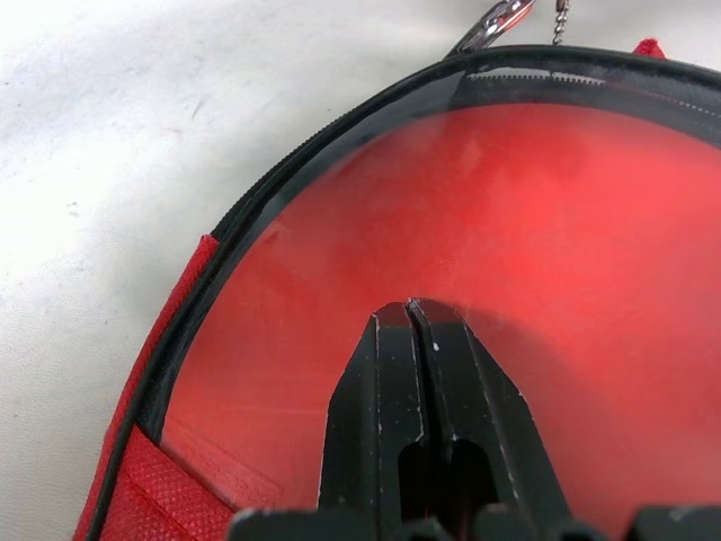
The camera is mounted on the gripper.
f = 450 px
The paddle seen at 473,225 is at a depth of 11.2 centimeters.
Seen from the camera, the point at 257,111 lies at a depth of 16.6 centimeters.
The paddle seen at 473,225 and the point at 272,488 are 7.7 centimeters apart.
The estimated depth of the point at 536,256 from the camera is 10.5 centimeters.
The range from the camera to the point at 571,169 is 11.2 centimeters.
